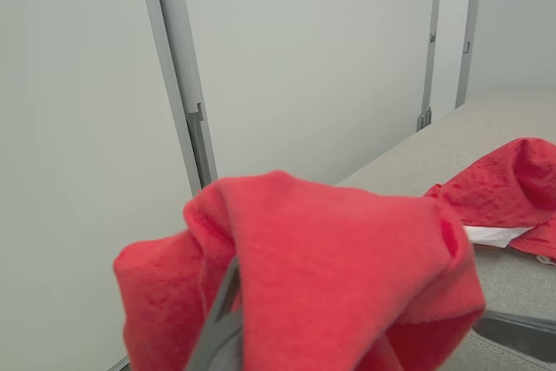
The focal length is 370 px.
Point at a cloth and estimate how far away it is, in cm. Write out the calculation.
Pixel: (514, 191)
Edges: (503, 243), (533, 137)
Span in pixels = √((533 − 503)² + (243 − 137)²) = 110 px
Physical span ≈ 12.1 cm
Depth = focal length × physical span ÷ span in pixels = 370 × 12.1 ÷ 110 = 40.7 cm
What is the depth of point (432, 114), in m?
1.470
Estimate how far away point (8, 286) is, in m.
0.547
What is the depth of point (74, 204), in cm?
58.7
